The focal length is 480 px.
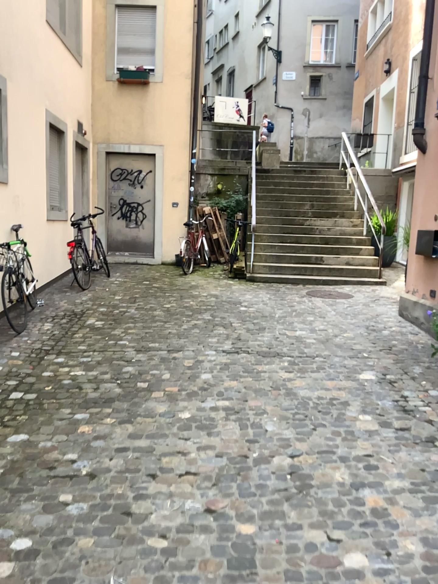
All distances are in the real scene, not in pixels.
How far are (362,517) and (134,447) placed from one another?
4.43ft

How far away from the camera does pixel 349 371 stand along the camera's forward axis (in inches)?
164

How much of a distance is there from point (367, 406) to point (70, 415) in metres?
2.10

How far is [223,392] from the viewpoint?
3723mm

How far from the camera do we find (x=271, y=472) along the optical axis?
2674mm

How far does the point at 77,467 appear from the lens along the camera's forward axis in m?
2.70

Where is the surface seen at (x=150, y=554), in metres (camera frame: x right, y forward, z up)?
(-0.29, 2.08, -1.16)

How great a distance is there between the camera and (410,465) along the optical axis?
2.75m

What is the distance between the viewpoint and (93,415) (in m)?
3.32

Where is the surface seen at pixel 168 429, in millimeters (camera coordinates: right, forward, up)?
(-322, 3143, -935)

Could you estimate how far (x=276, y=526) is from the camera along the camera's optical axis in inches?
88.7

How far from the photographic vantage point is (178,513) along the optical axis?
2.34 meters

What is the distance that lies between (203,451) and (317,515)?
0.80m

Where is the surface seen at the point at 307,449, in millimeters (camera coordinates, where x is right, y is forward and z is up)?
(542, 2906, -988)

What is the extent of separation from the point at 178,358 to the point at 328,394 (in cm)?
145

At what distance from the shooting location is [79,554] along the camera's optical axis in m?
2.07
